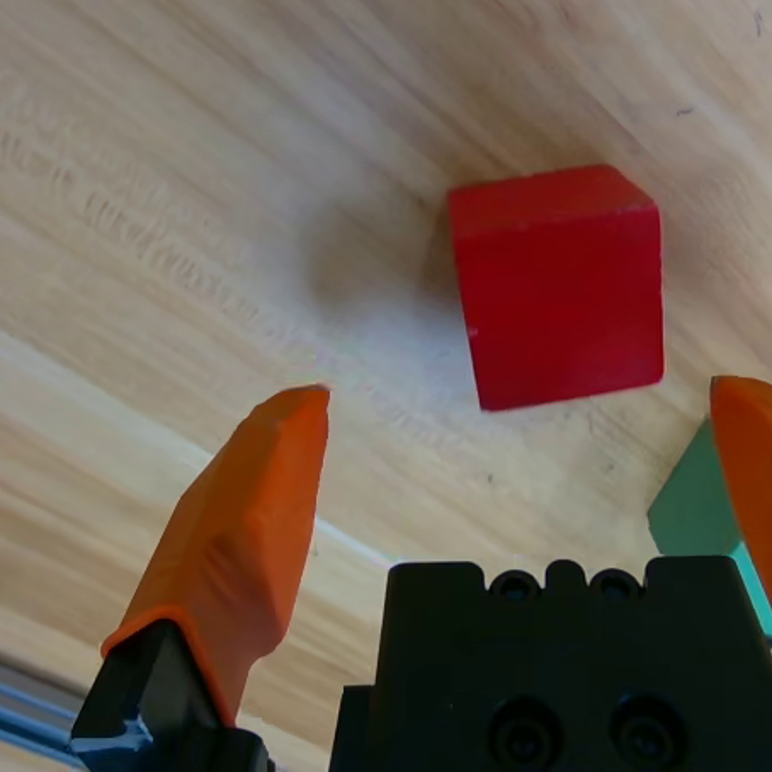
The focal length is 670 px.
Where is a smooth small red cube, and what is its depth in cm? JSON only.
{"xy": [560, 284], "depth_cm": 12.9}
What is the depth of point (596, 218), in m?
0.123
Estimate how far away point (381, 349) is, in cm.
17.9
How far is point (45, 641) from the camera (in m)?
0.219
